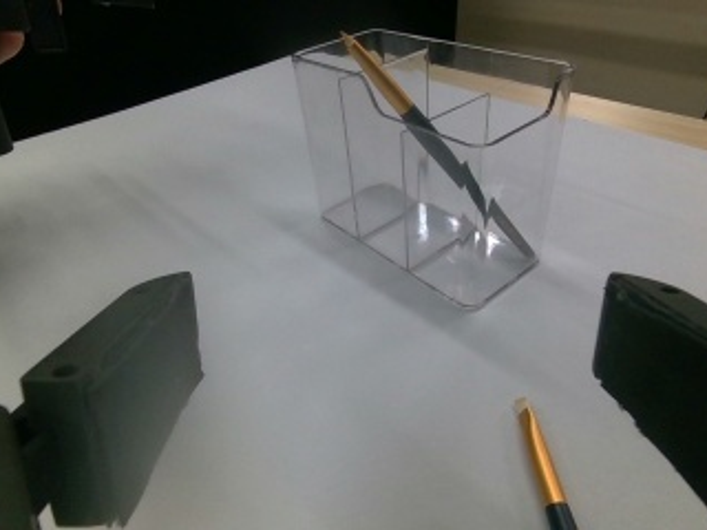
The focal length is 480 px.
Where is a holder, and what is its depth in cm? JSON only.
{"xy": [454, 226], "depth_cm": 20.7}
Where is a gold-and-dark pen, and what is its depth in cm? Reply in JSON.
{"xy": [549, 484], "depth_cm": 15.5}
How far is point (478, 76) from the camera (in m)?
0.233
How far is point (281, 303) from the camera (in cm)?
24.8
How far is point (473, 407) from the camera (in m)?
0.188
